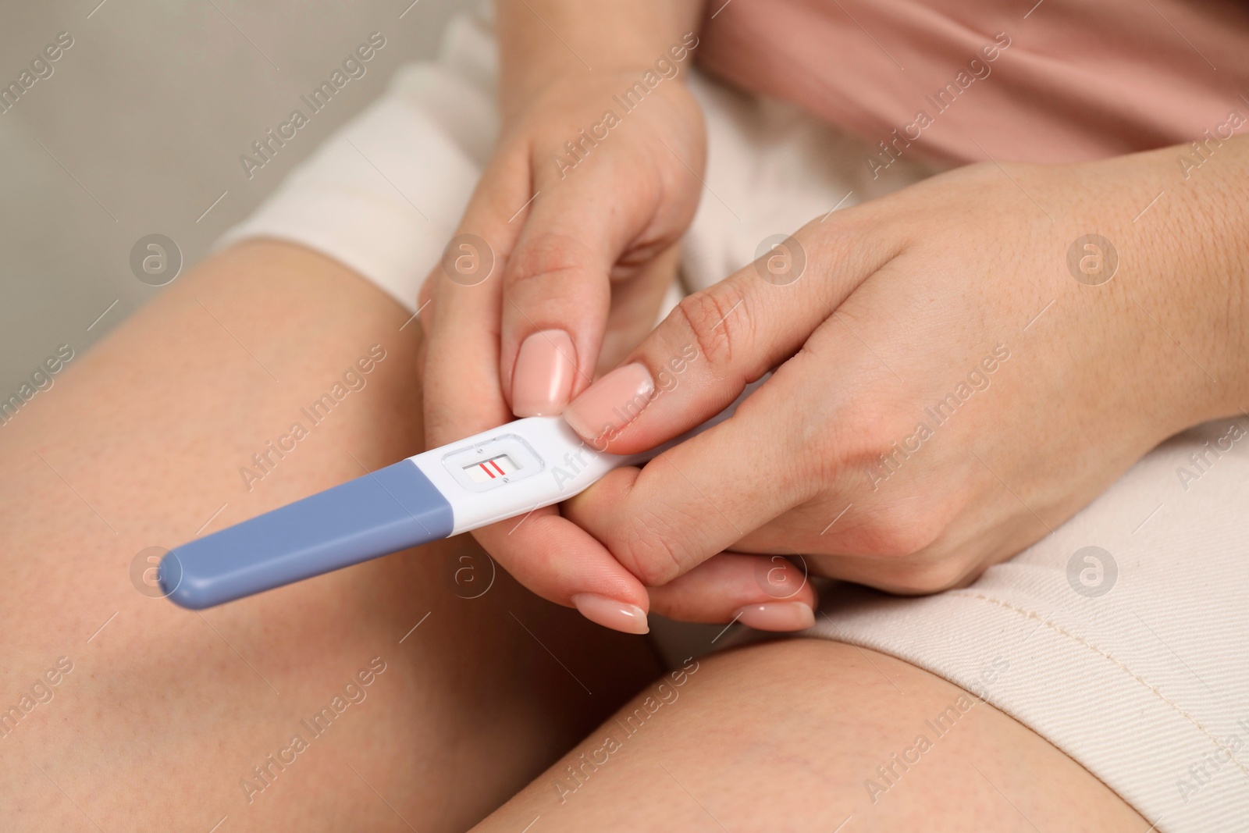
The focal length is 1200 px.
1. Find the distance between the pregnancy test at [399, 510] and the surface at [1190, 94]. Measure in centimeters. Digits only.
21.4
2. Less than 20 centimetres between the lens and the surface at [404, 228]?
No.
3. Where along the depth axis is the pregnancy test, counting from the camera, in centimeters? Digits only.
22.0
